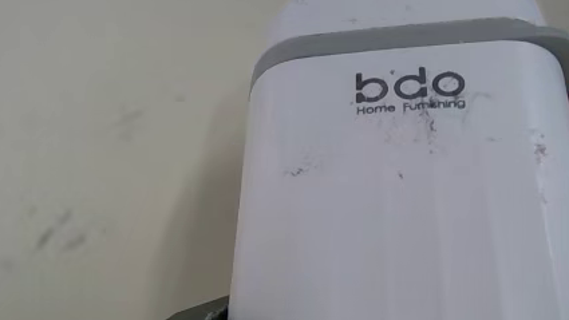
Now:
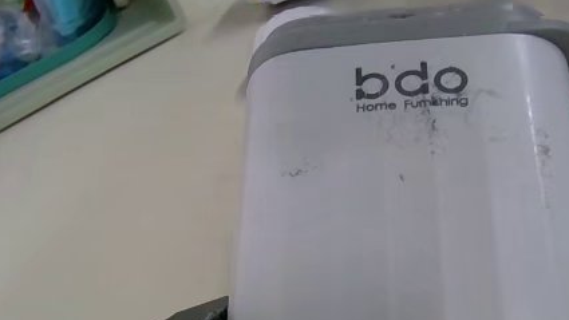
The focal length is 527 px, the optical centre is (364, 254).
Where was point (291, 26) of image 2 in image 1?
moved
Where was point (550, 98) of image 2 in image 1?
moved
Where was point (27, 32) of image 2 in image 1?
out of view
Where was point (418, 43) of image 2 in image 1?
moved
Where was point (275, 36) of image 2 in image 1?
moved
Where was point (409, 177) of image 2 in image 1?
moved
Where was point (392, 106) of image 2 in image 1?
moved
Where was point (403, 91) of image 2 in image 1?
moved
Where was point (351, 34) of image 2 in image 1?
moved
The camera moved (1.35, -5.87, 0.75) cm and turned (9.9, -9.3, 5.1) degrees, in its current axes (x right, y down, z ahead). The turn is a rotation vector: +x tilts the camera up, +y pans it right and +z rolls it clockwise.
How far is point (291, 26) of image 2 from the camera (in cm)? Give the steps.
Same point in image 1: it moved, so can't triangulate
Depth ≈ 10.1 cm
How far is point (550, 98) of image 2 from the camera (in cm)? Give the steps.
Same point in image 1: it moved, so can't triangulate
Depth ≈ 8.9 cm
